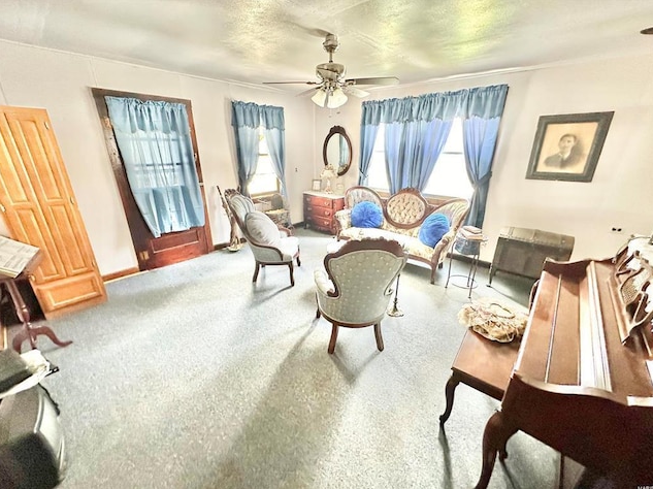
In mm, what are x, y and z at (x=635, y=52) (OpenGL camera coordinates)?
(2822, 1754, -2374)

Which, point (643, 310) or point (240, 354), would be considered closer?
point (643, 310)

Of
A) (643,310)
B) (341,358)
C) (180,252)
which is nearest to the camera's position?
(643,310)

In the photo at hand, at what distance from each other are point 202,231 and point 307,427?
3.23 meters

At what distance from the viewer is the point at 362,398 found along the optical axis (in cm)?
174

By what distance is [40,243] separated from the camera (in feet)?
7.71

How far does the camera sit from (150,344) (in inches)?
86.3

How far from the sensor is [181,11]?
1.70 m

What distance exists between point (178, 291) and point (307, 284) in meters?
1.48

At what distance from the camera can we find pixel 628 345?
100 centimetres

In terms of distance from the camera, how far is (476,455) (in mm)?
1409

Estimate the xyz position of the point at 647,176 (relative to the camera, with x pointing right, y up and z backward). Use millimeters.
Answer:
(3145, 662, -2547)

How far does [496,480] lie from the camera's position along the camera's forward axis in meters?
1.30

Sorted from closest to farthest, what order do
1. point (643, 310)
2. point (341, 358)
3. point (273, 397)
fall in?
1. point (643, 310)
2. point (273, 397)
3. point (341, 358)

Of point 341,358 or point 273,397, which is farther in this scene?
point 341,358

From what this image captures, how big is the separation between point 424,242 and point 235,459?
291 centimetres

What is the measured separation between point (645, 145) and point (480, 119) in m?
1.53

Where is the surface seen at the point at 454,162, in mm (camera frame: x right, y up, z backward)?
(1846, 1182, -3755)

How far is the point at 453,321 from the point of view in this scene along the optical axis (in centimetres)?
251

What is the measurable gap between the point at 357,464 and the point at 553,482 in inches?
38.5

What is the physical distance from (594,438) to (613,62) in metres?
3.48

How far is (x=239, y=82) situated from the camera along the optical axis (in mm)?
3780
